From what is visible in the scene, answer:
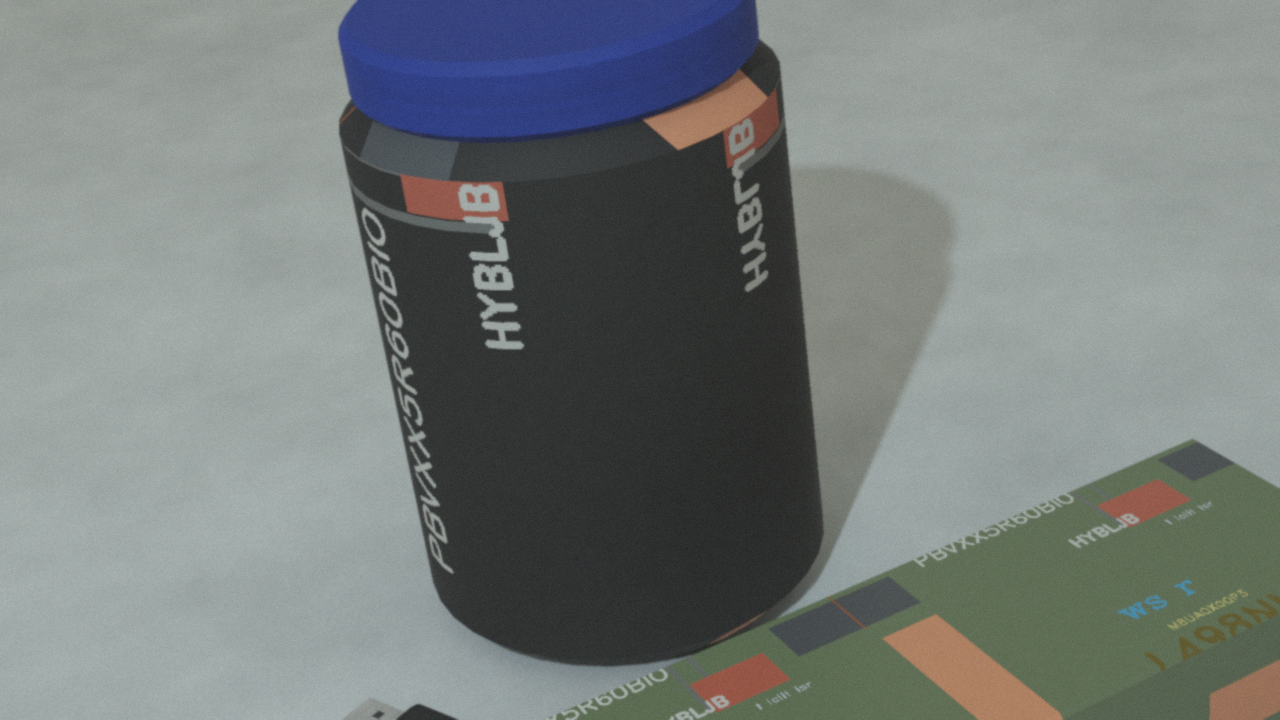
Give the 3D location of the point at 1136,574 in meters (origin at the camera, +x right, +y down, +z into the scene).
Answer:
(0.085, 0.037, 0.341)

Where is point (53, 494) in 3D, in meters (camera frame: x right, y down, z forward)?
(-0.143, 0.033, 0.485)

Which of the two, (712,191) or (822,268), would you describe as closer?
(712,191)

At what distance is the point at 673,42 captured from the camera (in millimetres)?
340

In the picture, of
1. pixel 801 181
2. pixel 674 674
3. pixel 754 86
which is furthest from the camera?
pixel 801 181

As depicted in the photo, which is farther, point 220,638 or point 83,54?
point 83,54

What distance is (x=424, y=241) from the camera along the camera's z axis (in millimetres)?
354

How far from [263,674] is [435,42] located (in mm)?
141

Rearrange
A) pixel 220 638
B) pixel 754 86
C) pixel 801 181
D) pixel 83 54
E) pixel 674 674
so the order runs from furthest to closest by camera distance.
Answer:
1. pixel 83 54
2. pixel 801 181
3. pixel 220 638
4. pixel 754 86
5. pixel 674 674

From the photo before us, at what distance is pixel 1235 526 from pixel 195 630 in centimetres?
21.6

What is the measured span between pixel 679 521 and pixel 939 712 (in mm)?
77

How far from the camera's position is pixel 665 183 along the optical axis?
1.134 feet

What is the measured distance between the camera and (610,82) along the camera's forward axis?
337 mm

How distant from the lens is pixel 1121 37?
2.189 feet

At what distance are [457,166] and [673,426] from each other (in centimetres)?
6.3

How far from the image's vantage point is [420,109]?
34.5 cm

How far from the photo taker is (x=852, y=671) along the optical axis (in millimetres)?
327

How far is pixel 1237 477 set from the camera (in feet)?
1.19

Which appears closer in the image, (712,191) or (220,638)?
(712,191)

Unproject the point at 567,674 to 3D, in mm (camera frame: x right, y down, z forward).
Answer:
(-14, 63, 396)

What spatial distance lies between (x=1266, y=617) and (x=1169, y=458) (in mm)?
51

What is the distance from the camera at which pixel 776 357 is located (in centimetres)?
37.9

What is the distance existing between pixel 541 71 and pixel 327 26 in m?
0.47
